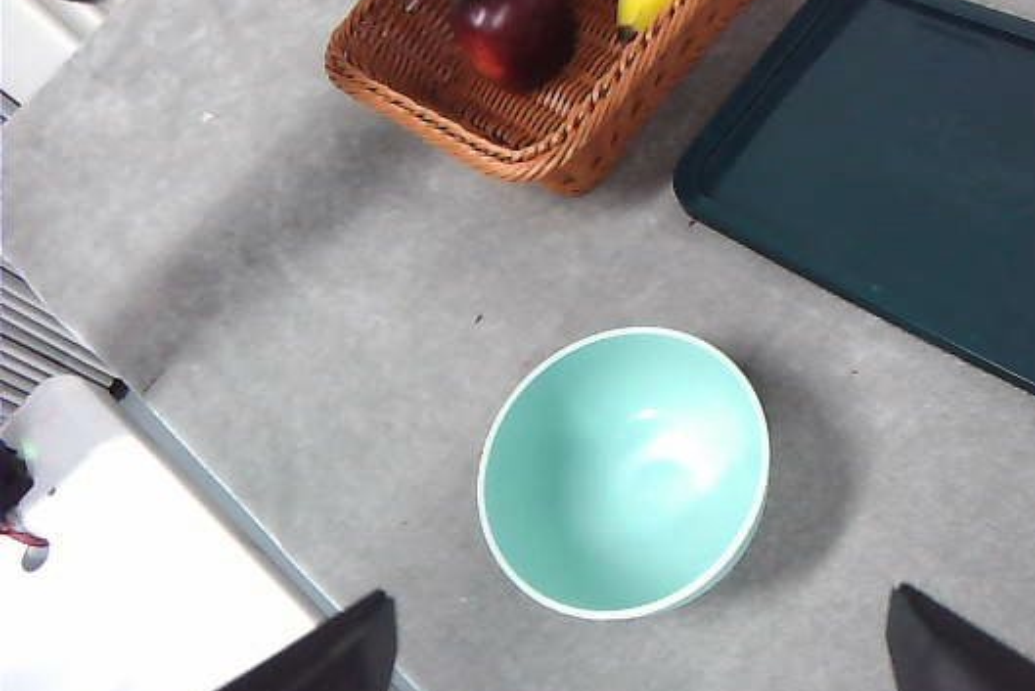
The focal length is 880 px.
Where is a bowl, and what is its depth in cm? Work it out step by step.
Position in the image: (627, 472)
Edge pixels: (478, 473), (767, 473)
Apparent span = 767 - 478 = 289 px
Actual span ~ 12.4 cm
Distance = focal length * actual span / apparent span = 880 * 12.4 / 289 = 37.8 cm
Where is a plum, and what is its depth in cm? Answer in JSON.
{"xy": [515, 22], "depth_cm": 46.2}
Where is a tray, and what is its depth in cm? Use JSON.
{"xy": [977, 192], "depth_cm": 39.7}
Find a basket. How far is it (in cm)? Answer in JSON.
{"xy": [546, 104], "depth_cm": 50.0}
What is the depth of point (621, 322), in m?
0.436
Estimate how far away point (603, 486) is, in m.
0.398
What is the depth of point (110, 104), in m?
0.651
